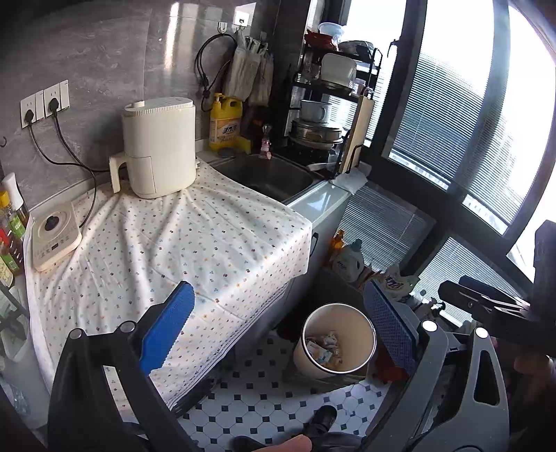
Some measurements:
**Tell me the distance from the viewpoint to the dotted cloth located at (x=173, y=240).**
roughly 0.43 m

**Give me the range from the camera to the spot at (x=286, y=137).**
roughly 0.91 m

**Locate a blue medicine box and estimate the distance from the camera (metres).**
blue medicine box not found

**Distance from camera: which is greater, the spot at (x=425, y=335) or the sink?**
the sink

